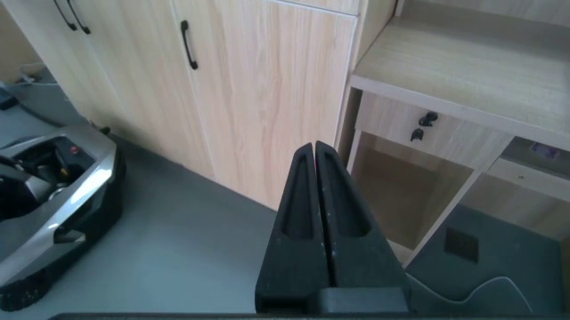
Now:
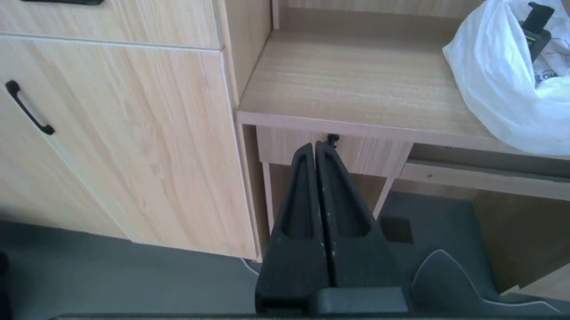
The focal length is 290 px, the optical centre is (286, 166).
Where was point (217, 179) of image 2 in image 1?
[311, 136]
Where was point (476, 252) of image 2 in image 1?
[550, 294]
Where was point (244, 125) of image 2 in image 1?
[352, 89]
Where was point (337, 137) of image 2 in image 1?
[435, 116]
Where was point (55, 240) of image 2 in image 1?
[158, 165]
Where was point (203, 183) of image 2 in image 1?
[297, 138]
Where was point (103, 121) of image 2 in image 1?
[238, 64]
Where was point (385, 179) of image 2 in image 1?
[471, 171]
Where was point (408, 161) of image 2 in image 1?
[501, 156]
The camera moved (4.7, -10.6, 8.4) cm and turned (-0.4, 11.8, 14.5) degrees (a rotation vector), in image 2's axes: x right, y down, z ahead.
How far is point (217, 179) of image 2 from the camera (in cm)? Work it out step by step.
Match in image 1: (311, 136)
Lens distortion: small
Without the rotation = (311, 136) rotated by (0.4, -11.8, -14.5) degrees = (243, 136)
Disparity in y = 136 − 179 = -43 px
Pixels from centre = 136 − 166 = -30 px
Depth = (focal length × move down − pixels from centre × move ahead) / disparity = (290 × (-10.6) − (-30) × 8.4) / (-43) = (-3074 − (-252)) / (-43) = -2822 / (-43) = 65.6 cm
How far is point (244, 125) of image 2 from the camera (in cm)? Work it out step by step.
Match in image 1: (352, 89)
Lens distortion: small
Without the rotation = (352, 89) rotated by (0.4, -11.8, -14.5) degrees = (271, 82)
Disparity in y = 82 − 125 = -43 px
Pixels from centre = 82 − 166 = -84 px
Depth = (focal length × move down − pixels from centre × move ahead) / disparity = (290 × (-10.6) − (-84) × 8.4) / (-43) = (-3074 − (-705.6)) / (-43) = -2368.4 / (-43) = 55.1 cm
